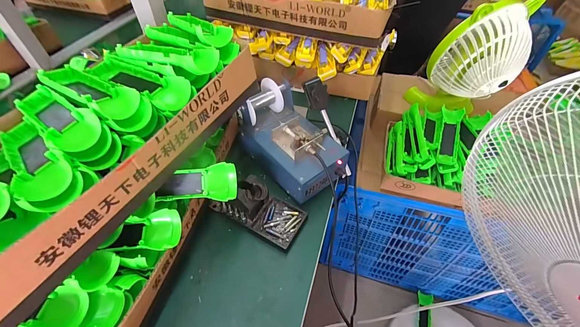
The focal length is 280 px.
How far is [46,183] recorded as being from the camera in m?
0.278

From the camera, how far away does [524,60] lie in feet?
2.133

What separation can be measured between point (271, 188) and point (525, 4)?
0.722 metres

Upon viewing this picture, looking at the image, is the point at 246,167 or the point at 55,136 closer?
the point at 55,136

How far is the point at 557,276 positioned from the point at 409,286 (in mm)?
876

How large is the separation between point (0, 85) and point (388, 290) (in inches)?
54.54

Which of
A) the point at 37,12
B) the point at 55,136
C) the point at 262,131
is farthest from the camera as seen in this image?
the point at 37,12

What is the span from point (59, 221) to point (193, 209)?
0.629ft

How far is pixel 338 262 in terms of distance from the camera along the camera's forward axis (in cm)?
107.9

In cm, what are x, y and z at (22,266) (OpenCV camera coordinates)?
(-22.8, 8.8, 23.6)

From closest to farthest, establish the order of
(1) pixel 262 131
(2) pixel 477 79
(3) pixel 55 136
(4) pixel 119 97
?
(3) pixel 55 136, (4) pixel 119 97, (1) pixel 262 131, (2) pixel 477 79

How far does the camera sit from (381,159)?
769 millimetres

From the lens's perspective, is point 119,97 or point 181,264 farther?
point 181,264

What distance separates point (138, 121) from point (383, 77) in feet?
2.627

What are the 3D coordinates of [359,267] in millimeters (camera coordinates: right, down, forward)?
(271, 404, 1076)

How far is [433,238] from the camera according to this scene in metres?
0.796

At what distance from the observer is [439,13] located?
50.06 inches

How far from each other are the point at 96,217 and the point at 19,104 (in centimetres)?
21.1

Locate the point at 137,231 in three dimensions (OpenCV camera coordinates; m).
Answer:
(-0.200, 0.089, 0.365)

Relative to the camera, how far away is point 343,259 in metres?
1.067

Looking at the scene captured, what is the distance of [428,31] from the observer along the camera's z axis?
1.354 m

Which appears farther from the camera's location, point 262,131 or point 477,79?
point 477,79

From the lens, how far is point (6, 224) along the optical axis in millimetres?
268
